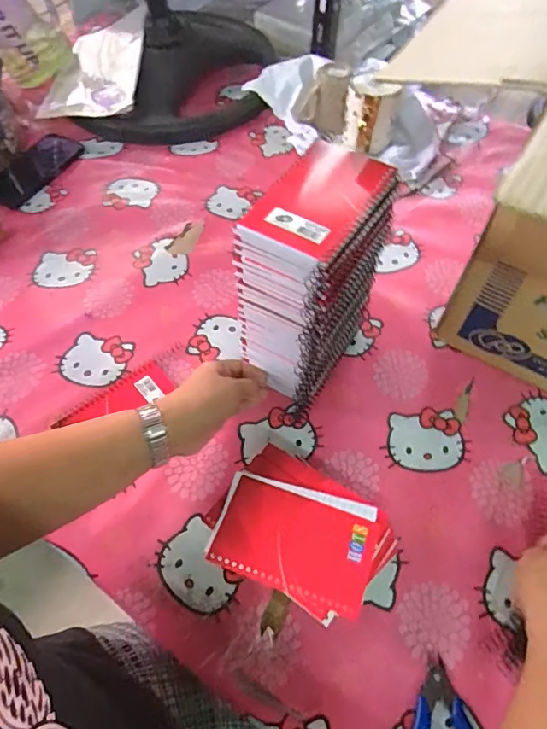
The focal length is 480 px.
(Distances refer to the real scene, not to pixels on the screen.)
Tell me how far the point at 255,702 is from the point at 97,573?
7.09 inches

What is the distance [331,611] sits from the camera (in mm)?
389

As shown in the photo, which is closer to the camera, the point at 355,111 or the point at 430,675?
the point at 430,675

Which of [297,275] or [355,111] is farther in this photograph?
[355,111]

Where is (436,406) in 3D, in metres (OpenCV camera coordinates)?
(0.182, 0.047, 0.538)

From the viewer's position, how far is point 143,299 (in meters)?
0.63

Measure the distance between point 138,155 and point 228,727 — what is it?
30.80 inches

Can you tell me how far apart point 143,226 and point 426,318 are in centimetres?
41.6

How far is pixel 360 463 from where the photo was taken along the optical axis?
504 millimetres

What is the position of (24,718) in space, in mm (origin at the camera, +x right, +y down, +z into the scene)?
(-112, 160, 217)

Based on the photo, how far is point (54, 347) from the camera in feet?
1.94

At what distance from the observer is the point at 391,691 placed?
0.40m

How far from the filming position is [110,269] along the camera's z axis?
655 mm

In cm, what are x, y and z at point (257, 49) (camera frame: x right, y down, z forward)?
(-2.9, -57.1, 87.2)

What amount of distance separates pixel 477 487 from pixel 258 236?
1.095ft

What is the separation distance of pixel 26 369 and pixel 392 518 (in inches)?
17.60

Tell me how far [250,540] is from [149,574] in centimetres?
11.3

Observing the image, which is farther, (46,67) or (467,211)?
(46,67)

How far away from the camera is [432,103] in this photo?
2.735ft

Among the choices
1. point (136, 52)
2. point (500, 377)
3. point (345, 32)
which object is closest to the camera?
point (500, 377)

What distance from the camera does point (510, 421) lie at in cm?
52.6

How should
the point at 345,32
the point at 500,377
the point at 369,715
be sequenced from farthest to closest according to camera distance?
the point at 345,32 > the point at 500,377 > the point at 369,715

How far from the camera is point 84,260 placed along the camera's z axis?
66.4 centimetres
